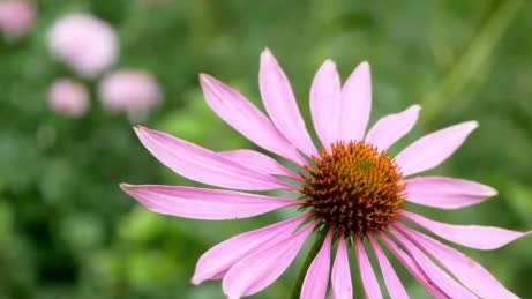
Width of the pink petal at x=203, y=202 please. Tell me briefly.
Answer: That'd be about 0.8 cm.
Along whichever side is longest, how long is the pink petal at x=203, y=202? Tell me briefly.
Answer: I'd say 4.9 cm.
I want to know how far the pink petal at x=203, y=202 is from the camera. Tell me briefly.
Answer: Somewhere near 35.0 cm.
